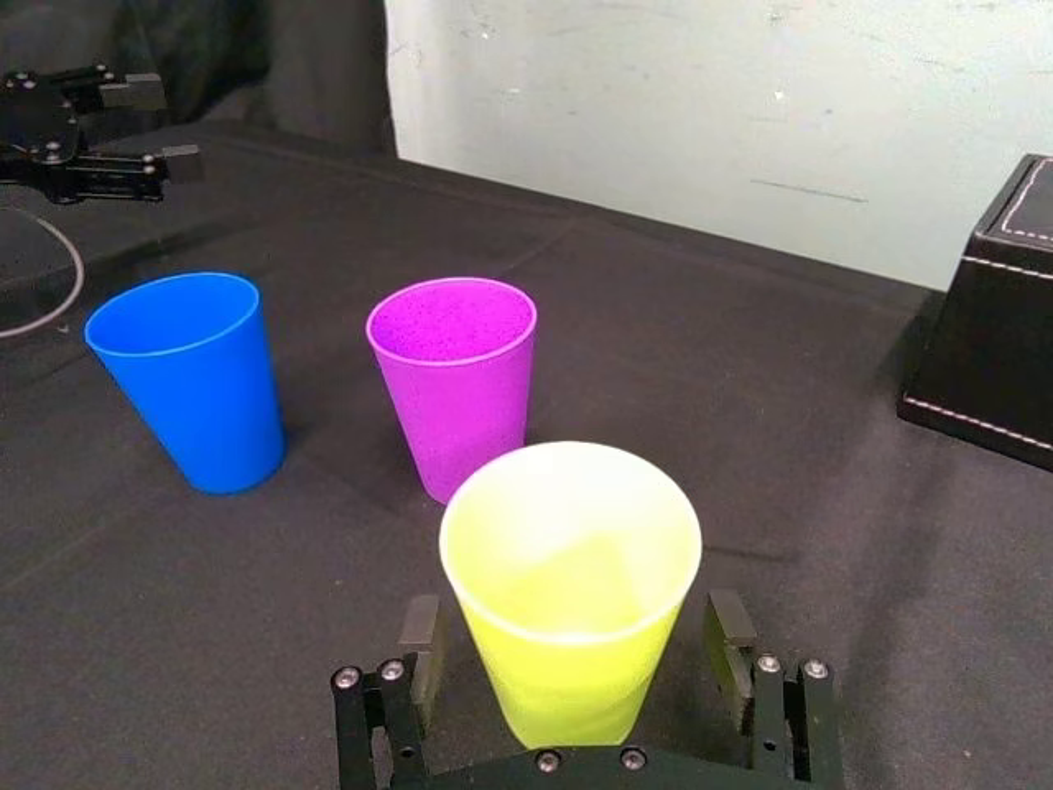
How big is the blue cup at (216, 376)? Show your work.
Real size ≈ 9.4 cm
Edge pixels: (148, 283), (279, 463)
Size in pixels = √((279 − 148)² + (463 − 283)²) = 223 px
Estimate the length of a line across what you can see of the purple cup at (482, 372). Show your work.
Real size ≈ 5.5 cm
Edge pixels: (395, 406), (532, 354)
Size in pixels = √((532 − 395)² + (406 − 354)²) = 147 px
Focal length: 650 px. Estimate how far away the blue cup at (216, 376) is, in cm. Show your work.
Distance = focal length × real size ÷ size in pixels = 650 × 9.4 ÷ 223 = 27.4 cm
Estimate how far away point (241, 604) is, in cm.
24.2
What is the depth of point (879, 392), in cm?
33.3
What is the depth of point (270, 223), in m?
0.536
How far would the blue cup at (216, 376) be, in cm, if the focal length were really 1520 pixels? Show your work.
Distance = focal length × real size ÷ size in pixels = 1520 × 9.4 ÷ 223 = 64.1 cm
